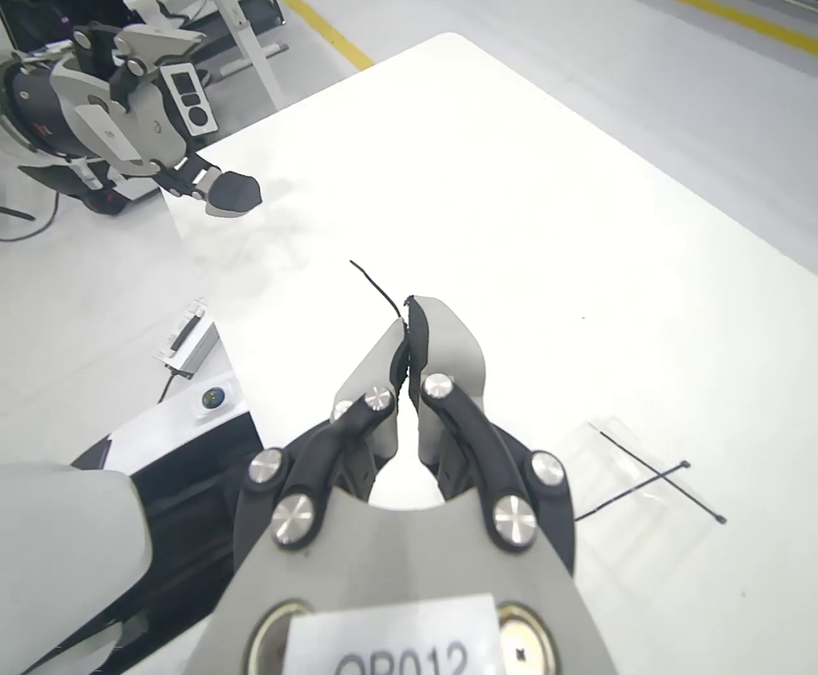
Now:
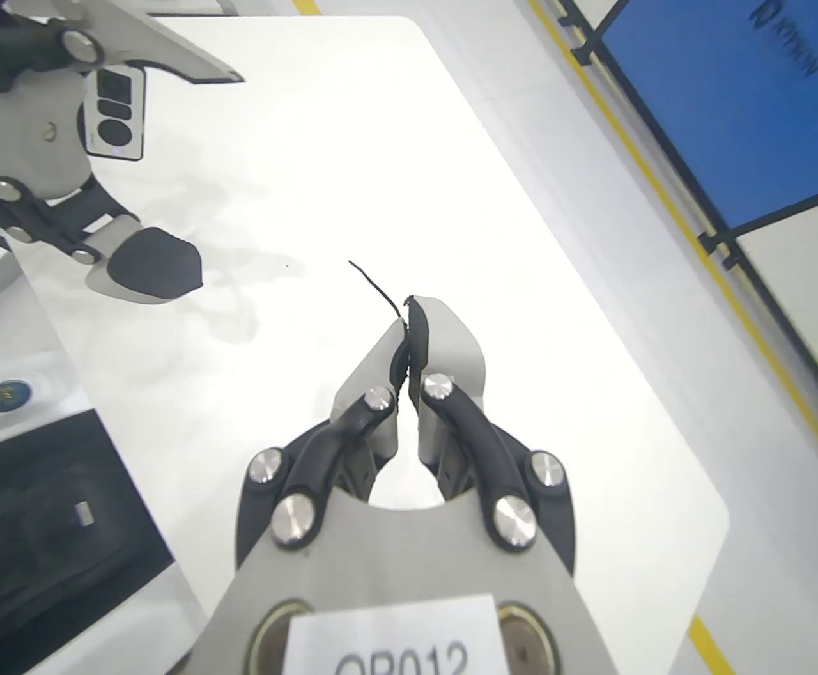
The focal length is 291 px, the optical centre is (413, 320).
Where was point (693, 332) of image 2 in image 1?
out of view
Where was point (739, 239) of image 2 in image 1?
out of view
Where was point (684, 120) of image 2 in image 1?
out of view
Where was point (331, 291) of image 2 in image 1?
[392, 271]
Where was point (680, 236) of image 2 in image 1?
out of view
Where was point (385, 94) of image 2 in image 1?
[429, 99]
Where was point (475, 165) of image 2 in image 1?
[531, 126]
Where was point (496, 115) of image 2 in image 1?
[581, 92]
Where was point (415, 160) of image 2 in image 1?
[463, 142]
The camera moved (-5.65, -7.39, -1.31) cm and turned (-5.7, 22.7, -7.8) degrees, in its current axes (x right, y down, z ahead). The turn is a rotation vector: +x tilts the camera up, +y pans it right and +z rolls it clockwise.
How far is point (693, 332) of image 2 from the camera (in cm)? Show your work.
Match in image 1: out of view, so can't triangulate
Depth by eye ~ 150.2 cm
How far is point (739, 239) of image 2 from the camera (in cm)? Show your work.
Match in image 1: out of view, so can't triangulate
Depth by eye ~ 162.1 cm
